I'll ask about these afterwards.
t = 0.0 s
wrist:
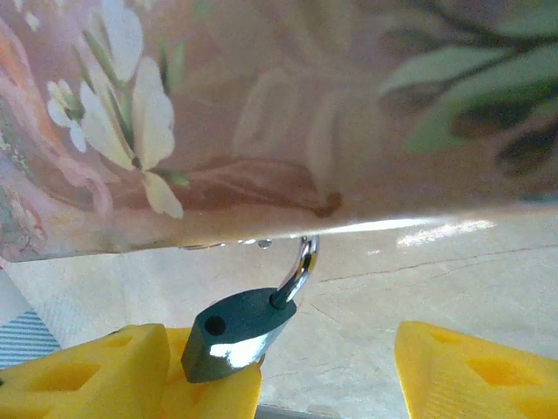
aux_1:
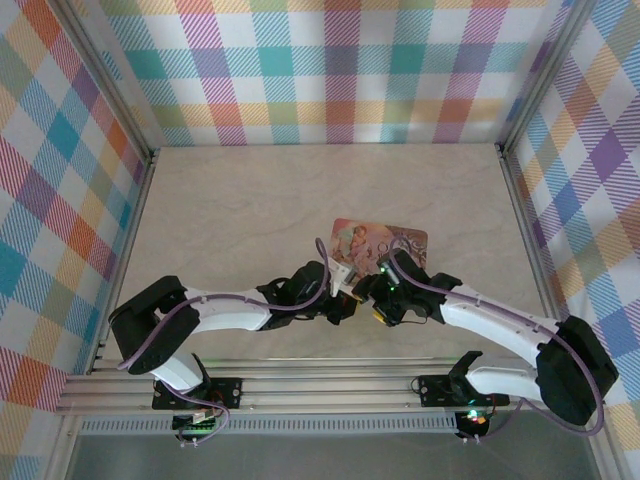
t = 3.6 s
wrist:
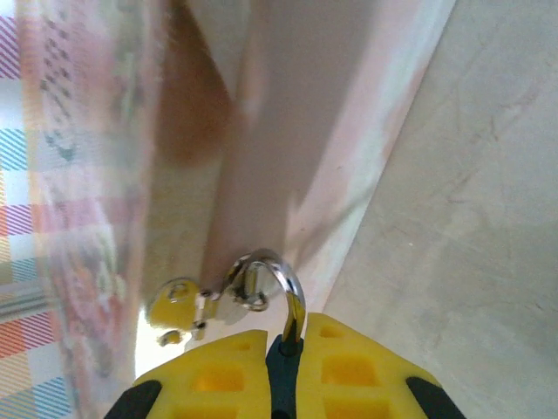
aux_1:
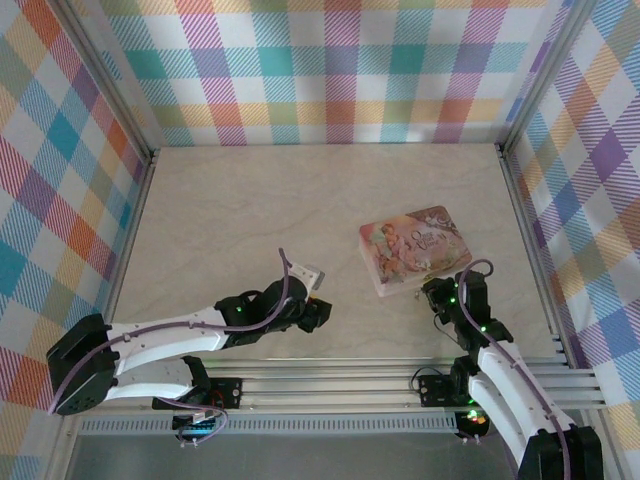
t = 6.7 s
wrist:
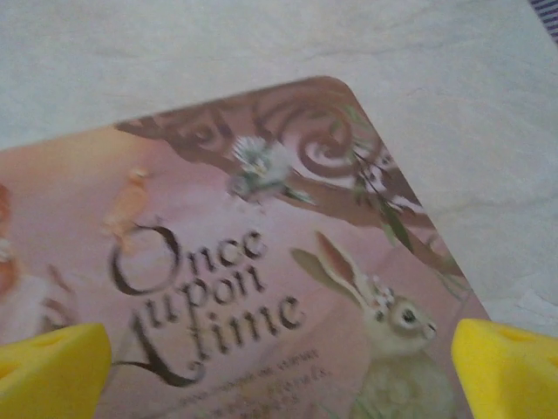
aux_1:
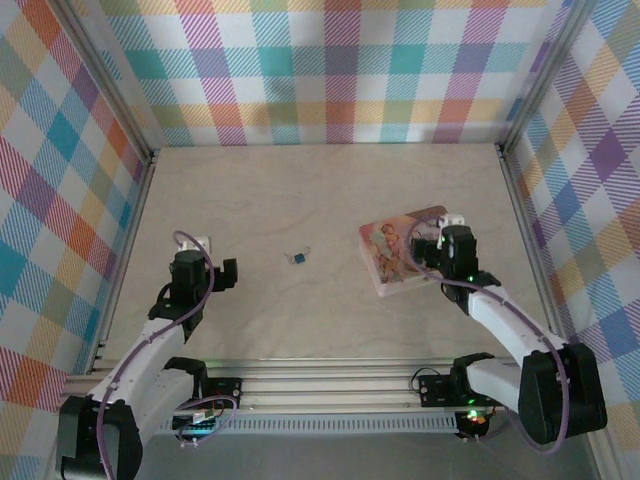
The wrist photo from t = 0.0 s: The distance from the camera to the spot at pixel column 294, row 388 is 22.3 centimetres.
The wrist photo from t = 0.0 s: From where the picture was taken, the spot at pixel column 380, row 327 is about 15.8 centimetres away.
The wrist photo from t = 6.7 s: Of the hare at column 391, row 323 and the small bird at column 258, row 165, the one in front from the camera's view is the hare.
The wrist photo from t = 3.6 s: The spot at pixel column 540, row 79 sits 8.4 centimetres from the camera.
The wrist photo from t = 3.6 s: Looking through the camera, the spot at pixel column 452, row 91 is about 9.9 centimetres away.
